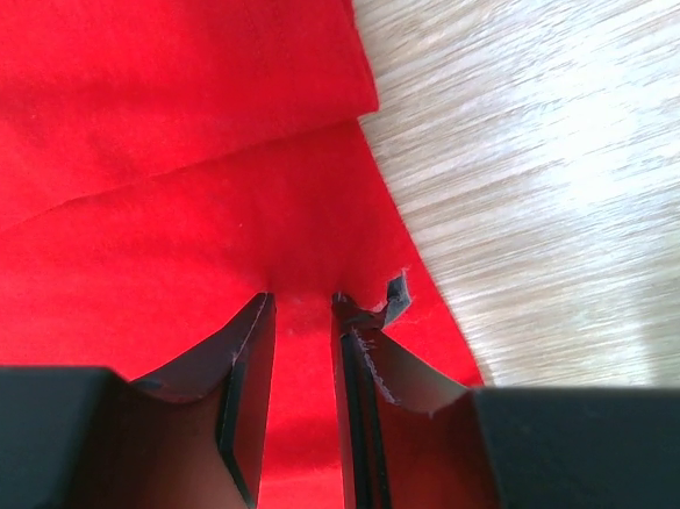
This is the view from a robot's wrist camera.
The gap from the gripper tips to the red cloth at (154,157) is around 6 centimetres.
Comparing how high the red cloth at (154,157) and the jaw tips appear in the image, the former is higher.
